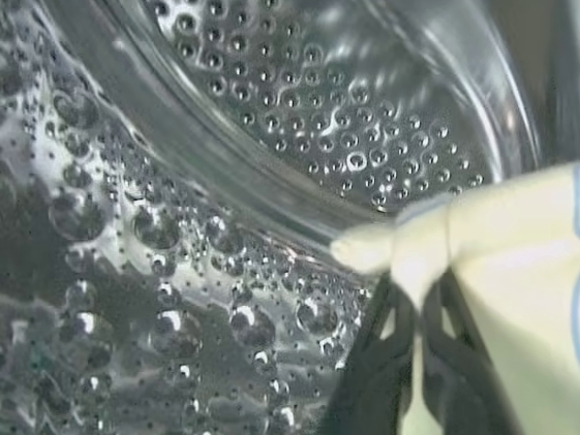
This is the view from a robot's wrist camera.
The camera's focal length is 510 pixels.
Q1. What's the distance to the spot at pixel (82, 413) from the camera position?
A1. Its depth is about 8.7 inches.

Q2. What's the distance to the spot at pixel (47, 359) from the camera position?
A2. Its depth is about 8.9 inches.

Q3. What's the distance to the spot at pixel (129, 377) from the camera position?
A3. Its depth is about 9.4 inches.

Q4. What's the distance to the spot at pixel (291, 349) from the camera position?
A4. Its depth is about 10.9 inches.

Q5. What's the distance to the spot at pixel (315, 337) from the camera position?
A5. Its depth is about 11.3 inches.

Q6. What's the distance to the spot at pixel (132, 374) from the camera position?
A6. Its depth is about 9.4 inches.

